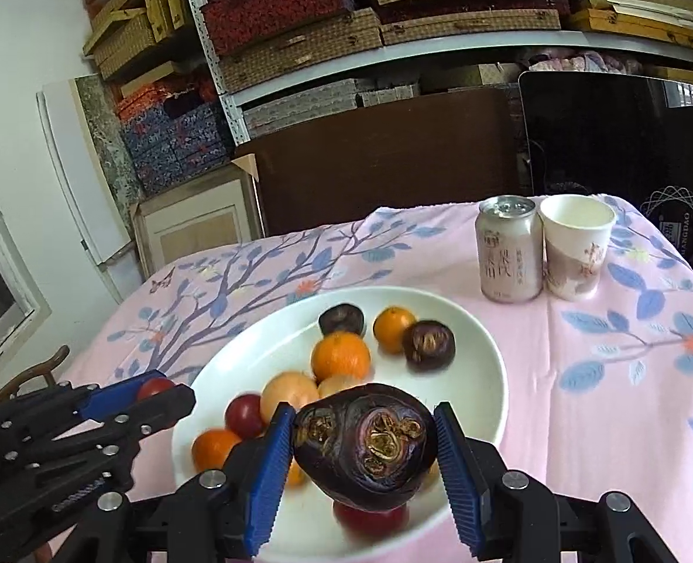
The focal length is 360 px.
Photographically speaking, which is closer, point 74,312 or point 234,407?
point 234,407

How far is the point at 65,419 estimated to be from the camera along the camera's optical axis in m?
0.149

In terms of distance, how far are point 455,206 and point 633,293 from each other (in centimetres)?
31.1

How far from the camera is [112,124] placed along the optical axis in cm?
127.3

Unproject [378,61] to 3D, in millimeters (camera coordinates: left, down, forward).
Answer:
(-87, -667, 940)

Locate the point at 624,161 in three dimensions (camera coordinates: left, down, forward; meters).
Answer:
(-0.775, -0.370, 0.757)

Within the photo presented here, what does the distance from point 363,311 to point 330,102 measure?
963 mm

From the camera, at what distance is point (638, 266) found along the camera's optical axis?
28.9 centimetres

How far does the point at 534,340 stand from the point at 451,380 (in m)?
0.086

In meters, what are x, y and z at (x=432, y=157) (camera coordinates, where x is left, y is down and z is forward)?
(-0.253, -0.381, 1.026)

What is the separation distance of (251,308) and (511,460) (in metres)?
0.349

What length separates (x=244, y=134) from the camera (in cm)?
118.8

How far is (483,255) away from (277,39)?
3.371 feet

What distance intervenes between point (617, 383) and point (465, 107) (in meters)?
0.944

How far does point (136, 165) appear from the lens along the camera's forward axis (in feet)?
4.577

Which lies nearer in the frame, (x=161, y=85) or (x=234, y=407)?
(x=234, y=407)

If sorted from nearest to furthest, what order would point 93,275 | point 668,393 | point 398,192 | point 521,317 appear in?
point 668,393 → point 521,317 → point 398,192 → point 93,275

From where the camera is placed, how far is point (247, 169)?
1.154 metres

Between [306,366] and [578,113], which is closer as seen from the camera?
[306,366]

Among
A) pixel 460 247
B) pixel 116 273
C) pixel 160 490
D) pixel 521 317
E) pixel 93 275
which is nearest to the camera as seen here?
pixel 160 490

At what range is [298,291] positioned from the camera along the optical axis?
1.476 feet

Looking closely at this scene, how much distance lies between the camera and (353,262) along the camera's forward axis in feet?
1.538

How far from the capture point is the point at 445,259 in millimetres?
418
